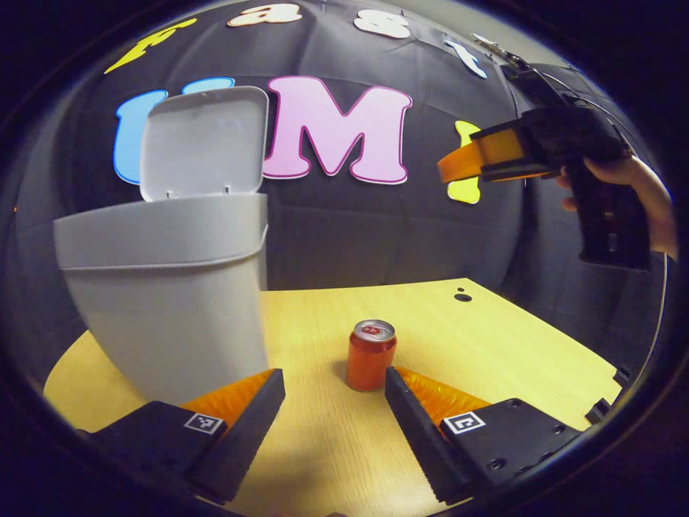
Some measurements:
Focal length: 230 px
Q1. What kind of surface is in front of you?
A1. It is a light wood-grain table top.

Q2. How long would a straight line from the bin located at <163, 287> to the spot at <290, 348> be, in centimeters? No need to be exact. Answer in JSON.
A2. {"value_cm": 31}

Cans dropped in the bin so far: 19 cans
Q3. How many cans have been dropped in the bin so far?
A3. 19 cans

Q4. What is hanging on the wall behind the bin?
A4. Dark fabric with colourful letters on it

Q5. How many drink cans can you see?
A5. There is one drink can.

